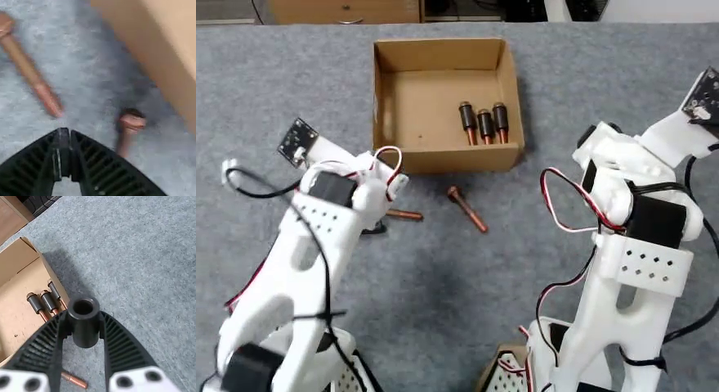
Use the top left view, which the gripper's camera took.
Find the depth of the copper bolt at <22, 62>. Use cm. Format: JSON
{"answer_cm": 18.3}

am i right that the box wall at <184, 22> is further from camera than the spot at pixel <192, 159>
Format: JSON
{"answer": false}

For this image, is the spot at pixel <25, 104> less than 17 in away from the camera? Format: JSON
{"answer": true}

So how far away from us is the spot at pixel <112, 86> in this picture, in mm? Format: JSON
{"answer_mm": 230}

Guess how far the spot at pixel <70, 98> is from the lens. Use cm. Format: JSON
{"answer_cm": 21.8}

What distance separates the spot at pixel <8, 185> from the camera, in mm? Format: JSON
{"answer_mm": 98}

